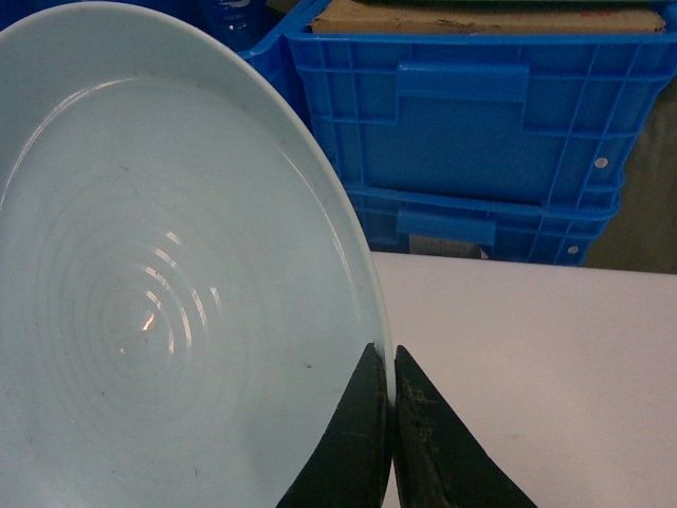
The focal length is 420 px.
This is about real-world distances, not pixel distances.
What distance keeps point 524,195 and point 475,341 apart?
153mm

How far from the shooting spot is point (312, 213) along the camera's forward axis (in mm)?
102

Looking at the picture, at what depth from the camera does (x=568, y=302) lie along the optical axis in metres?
0.40

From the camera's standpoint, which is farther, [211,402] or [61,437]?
[61,437]

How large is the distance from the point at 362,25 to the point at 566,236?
28.3cm

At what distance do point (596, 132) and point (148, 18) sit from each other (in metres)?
0.36

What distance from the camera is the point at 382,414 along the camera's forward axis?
0.08 metres

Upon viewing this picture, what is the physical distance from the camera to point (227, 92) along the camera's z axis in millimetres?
103

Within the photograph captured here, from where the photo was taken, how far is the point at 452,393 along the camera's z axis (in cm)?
35.3

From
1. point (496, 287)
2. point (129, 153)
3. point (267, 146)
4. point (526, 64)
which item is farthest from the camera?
point (496, 287)

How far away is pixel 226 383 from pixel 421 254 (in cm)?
41.0

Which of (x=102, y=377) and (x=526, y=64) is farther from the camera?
(x=526, y=64)

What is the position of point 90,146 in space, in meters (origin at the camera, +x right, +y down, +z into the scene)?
(-0.078, -0.036, 0.129)

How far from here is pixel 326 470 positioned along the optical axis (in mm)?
64

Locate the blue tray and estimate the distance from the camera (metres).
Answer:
(444, 127), 0.385 metres

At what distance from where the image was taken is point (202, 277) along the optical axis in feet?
0.40

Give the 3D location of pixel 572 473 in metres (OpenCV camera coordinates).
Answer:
(0.162, 0.149, 0.303)

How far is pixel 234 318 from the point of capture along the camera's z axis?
0.12 metres
